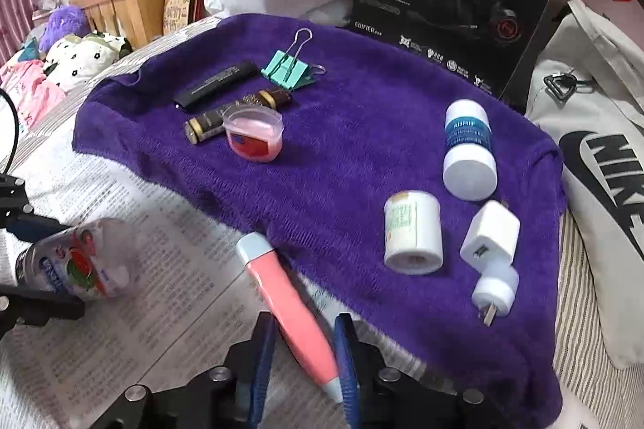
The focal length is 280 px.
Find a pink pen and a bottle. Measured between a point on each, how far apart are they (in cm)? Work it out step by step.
Pink pen: pixel (304, 338), depth ≈ 11.6 cm
Bottle: pixel (88, 262), depth ≈ 10.1 cm
Gap across the image ≈ 10.6 cm
Depth gap = 11.6 - 10.1 = 1.5 cm
Total distance = √(gap across the image² + depth gap²) = √(10.6² + 1.5²) = 10.7 cm
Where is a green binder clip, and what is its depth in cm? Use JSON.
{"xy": [287, 71], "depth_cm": 19.1}
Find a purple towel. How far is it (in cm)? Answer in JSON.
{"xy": [362, 135], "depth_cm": 17.8}
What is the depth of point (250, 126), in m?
0.142
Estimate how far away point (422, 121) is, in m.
0.191
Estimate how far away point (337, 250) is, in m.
0.103
